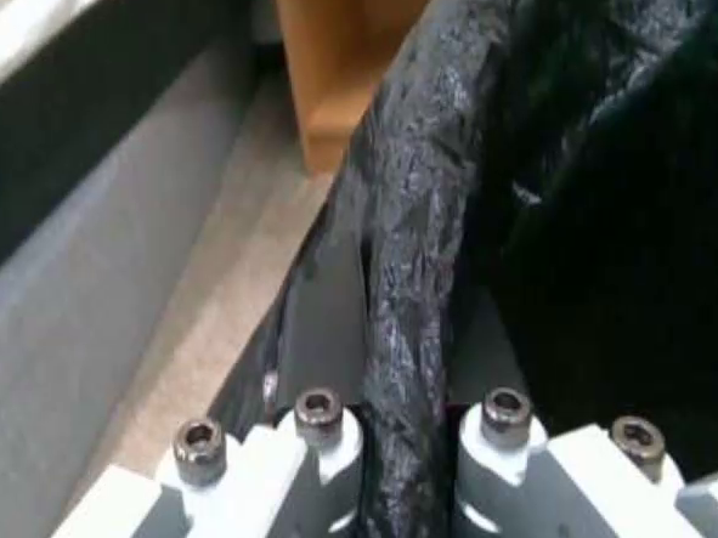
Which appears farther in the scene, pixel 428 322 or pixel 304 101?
pixel 304 101

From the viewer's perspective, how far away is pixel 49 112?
1.834 ft

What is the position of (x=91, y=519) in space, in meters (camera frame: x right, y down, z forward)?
(-0.036, 0.025, 0.079)

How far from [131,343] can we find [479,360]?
0.656m

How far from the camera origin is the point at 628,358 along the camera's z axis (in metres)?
0.211

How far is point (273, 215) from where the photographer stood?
87.7cm

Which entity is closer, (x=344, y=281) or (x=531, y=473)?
(x=531, y=473)

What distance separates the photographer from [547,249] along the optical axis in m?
0.181

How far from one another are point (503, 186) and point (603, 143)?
0.099 ft

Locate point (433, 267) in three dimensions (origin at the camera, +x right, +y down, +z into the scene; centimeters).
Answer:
(1.2, 0.0, 10.2)

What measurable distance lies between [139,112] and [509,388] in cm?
68.5

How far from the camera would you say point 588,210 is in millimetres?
180

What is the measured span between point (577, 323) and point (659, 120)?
56 millimetres

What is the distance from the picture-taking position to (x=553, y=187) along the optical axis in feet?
0.546

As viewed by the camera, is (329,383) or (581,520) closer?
(581,520)

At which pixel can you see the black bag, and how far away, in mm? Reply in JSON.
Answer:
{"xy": [408, 330], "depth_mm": 98}

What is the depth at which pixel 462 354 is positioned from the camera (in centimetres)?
10.8

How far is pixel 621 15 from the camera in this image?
0.152m
